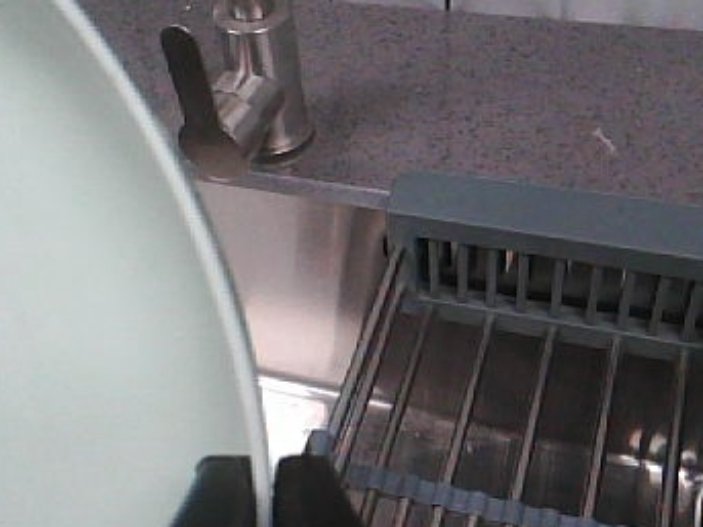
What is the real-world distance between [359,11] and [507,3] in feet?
0.32

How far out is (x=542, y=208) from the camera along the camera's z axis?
1.807 ft

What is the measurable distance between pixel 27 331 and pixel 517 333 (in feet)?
1.51

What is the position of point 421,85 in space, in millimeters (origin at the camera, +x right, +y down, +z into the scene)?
(43, -110, 634)

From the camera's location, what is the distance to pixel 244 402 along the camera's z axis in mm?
126

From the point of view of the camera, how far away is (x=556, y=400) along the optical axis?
0.56 metres

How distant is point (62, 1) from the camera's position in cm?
13.1

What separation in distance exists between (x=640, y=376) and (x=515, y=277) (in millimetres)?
85

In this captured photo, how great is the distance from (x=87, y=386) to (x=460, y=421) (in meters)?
0.40

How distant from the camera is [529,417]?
1.776 ft

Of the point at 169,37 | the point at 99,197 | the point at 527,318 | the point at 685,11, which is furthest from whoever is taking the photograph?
the point at 685,11

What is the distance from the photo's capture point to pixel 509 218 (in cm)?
54.9

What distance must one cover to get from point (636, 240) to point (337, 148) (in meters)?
0.18

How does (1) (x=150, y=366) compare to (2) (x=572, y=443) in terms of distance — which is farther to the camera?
(2) (x=572, y=443)

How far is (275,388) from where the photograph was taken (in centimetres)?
59.9

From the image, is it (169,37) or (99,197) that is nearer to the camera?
(99,197)

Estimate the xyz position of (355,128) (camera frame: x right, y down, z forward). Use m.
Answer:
(0.003, -0.081, 0.614)

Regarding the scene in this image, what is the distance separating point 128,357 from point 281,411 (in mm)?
431

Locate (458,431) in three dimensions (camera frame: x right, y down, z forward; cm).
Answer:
(5.5, 8.8, 53.4)

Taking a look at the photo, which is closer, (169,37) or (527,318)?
(169,37)

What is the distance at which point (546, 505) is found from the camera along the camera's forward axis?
1.690 ft

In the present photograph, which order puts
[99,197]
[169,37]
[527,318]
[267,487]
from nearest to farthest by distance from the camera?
[267,487] < [99,197] < [169,37] < [527,318]

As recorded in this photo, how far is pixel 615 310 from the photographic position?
572 millimetres
